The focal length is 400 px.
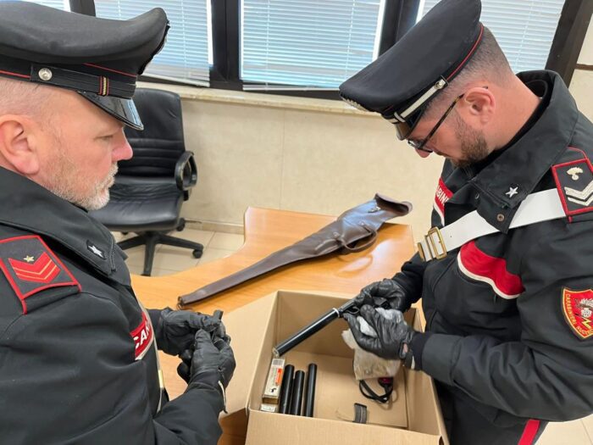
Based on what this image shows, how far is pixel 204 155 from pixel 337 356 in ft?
7.11

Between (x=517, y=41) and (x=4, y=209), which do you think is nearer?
(x=4, y=209)

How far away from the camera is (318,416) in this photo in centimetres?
112

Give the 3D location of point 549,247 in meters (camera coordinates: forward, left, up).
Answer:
(0.79, -0.50, -0.05)

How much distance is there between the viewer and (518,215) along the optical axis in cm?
86

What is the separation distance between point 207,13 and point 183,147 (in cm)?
92

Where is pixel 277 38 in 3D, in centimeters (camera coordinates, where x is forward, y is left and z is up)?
(276, 13, 128)

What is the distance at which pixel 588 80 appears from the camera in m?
2.52

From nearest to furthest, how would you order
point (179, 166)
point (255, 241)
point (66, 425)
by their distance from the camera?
point (66, 425) < point (255, 241) < point (179, 166)

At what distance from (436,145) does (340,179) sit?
2035 millimetres

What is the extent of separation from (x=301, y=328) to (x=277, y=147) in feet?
6.34

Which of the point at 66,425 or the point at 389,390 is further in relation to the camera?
the point at 389,390

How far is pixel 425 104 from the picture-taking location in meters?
0.92

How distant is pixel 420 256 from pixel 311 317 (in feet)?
1.43

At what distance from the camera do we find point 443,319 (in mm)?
1100

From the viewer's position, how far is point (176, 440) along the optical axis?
0.73 meters

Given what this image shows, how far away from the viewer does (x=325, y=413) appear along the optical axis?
1.12m

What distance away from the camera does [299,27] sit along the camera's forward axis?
270 cm

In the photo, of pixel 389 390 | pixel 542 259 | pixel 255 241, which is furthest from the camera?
pixel 255 241

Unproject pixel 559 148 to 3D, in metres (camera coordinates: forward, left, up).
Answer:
(0.84, -0.55, 0.15)

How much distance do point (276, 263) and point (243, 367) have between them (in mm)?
523

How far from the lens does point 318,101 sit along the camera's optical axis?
2.81m
